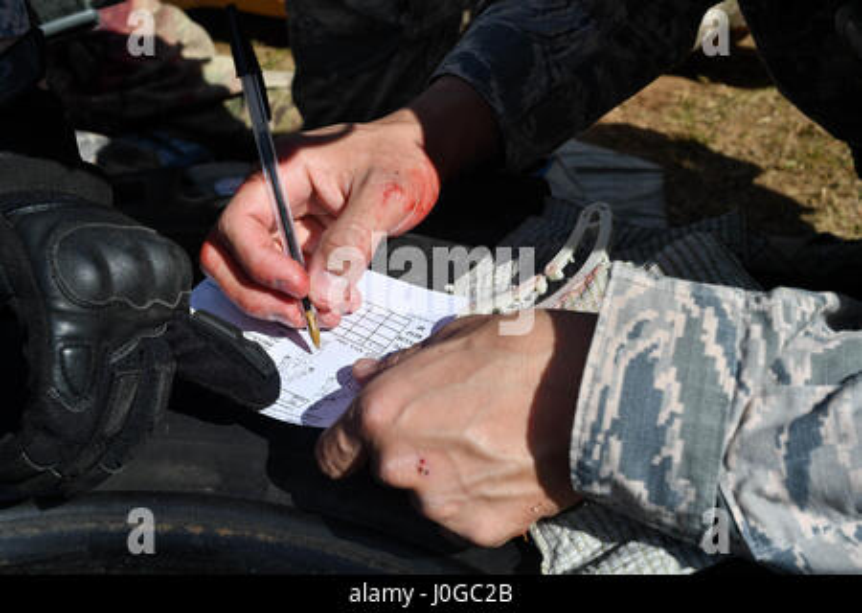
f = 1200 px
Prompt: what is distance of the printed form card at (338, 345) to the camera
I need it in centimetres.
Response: ~65.3 centimetres.

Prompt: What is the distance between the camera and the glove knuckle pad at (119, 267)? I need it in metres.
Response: ~0.554 metres.

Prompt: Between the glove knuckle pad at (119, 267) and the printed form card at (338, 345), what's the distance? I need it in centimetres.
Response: ~14.2 centimetres.

